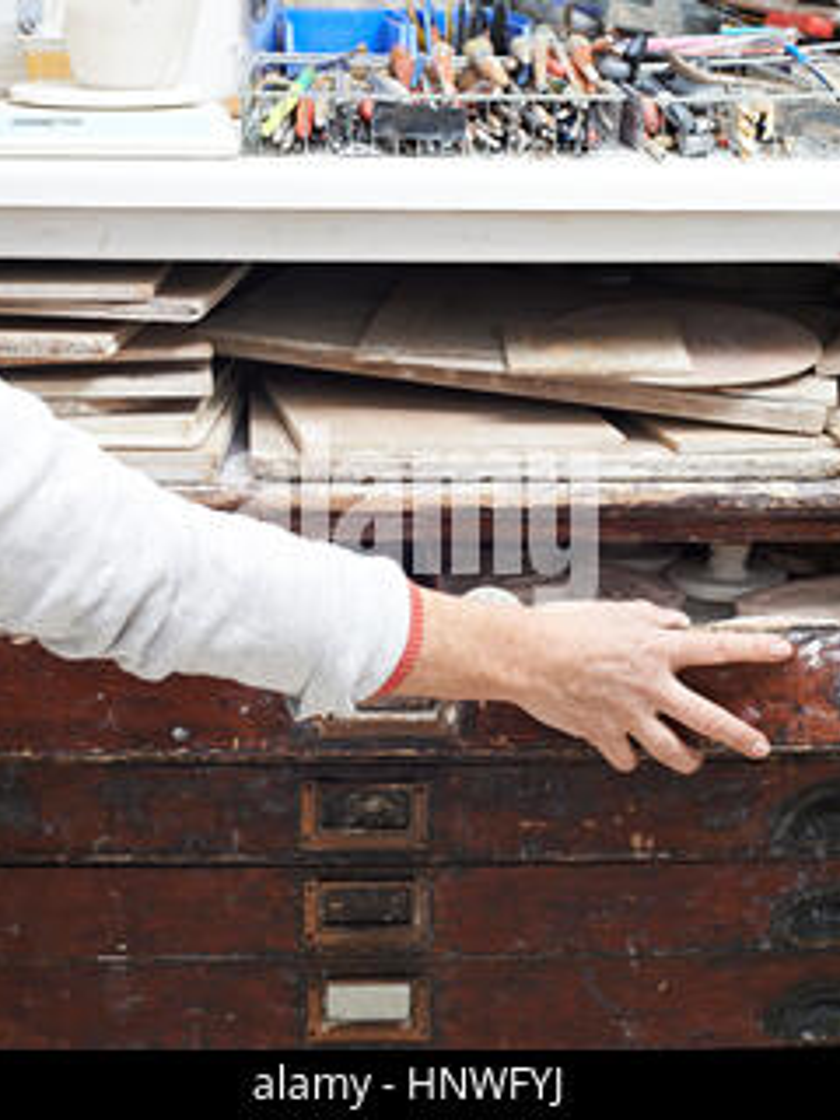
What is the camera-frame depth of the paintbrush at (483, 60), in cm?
179.1
